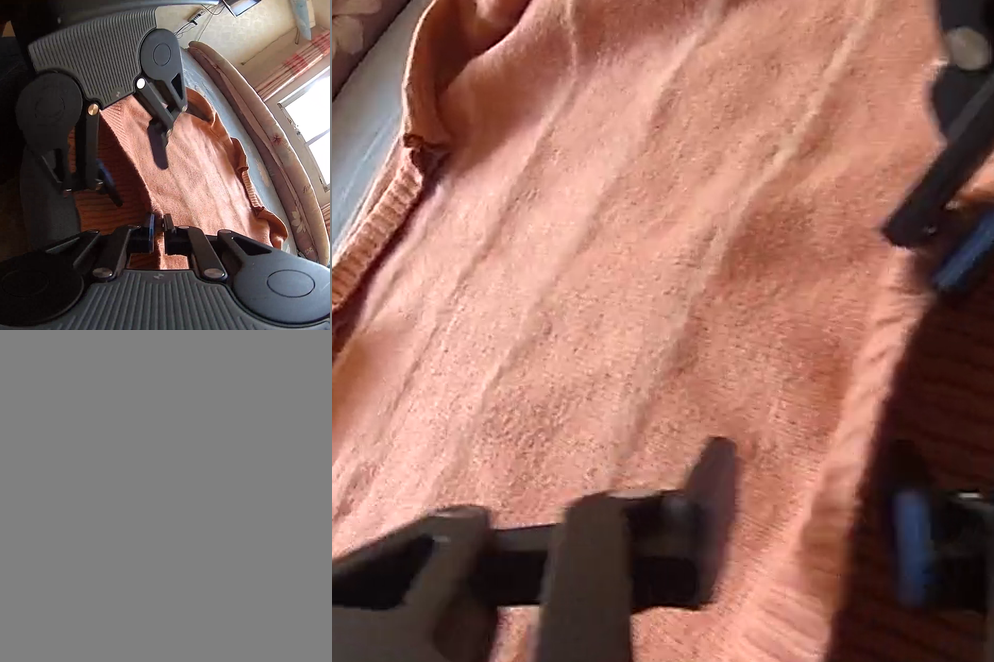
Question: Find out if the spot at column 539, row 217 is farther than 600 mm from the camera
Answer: no

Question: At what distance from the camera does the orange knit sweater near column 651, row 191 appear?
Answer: about 301 mm

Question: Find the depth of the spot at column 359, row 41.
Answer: about 977 mm

